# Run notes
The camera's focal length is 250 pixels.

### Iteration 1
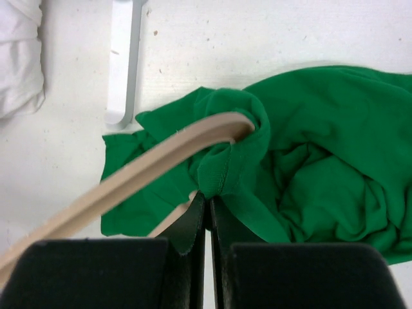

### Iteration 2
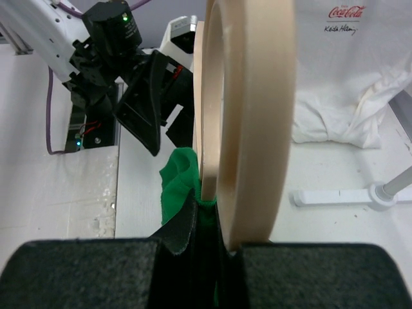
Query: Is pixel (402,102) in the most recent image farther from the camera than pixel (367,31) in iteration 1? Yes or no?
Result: yes
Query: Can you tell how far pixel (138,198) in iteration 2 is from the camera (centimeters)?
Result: 53.4
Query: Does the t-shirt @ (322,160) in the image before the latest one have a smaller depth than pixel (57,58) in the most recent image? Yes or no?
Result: yes
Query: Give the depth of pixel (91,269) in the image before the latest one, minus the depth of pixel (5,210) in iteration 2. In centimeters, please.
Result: -48.3
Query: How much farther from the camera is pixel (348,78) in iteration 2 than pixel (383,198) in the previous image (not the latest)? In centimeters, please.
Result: 32.7
